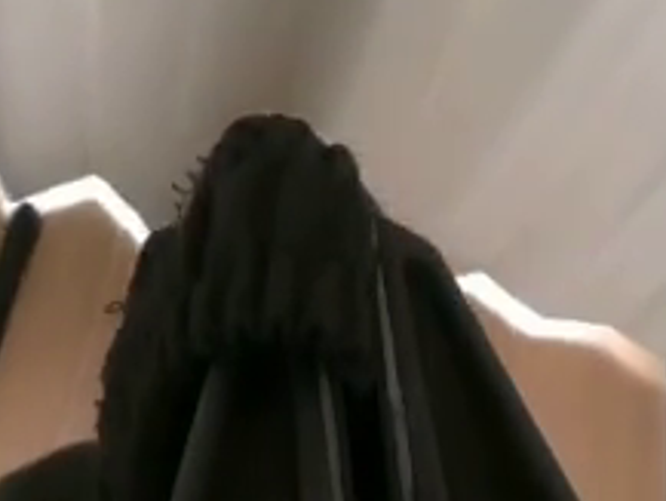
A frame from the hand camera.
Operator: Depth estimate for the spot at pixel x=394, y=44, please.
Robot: 101.0 cm
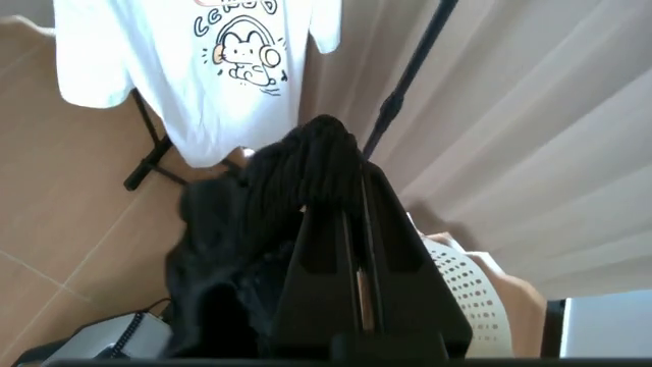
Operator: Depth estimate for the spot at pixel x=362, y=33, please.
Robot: 81.4 cm
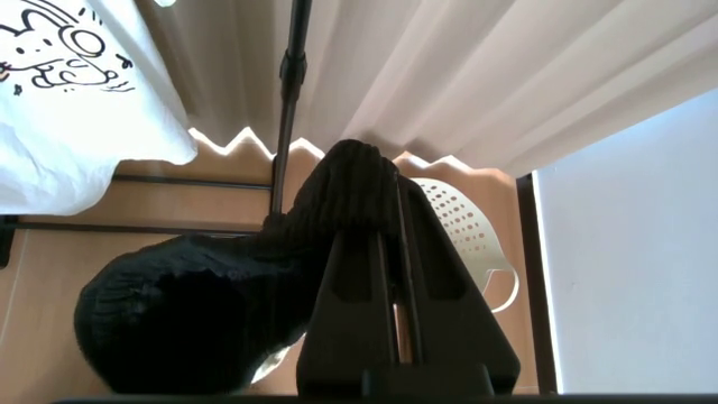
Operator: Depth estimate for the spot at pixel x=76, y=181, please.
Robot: 72.7 cm
